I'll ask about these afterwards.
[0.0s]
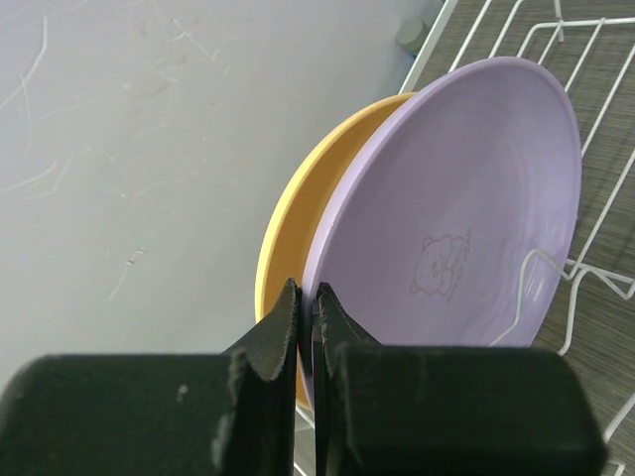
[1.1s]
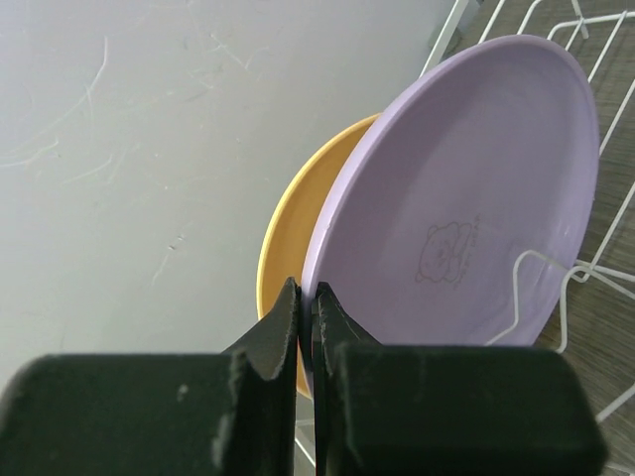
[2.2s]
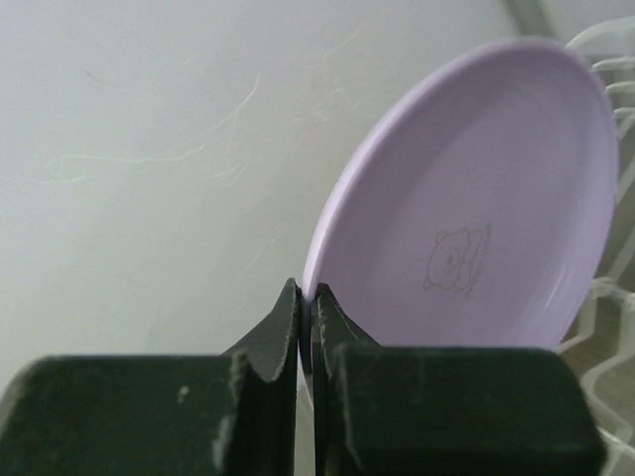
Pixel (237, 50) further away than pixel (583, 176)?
Yes
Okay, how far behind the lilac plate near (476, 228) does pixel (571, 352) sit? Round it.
It's 14cm deeper.
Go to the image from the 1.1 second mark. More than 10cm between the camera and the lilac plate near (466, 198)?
Yes
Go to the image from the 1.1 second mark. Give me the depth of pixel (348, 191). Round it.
Approximately 13cm.
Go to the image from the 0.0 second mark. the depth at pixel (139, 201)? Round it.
About 34cm from the camera.
